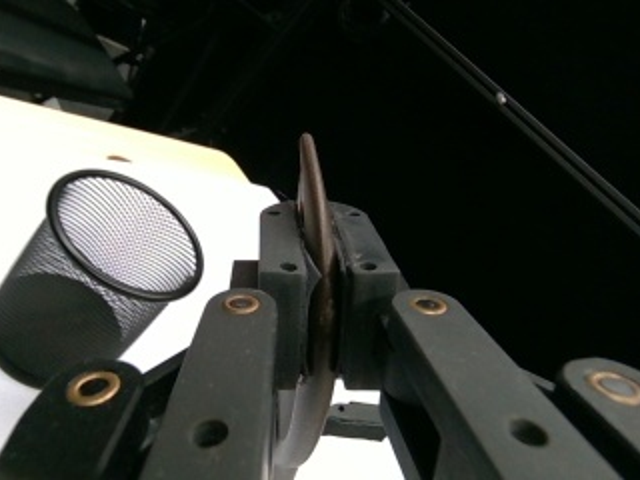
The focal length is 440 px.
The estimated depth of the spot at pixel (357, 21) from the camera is 1.343 m.
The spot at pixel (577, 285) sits 1.080 m from the camera.
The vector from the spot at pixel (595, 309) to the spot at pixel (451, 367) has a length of 1.186 m.
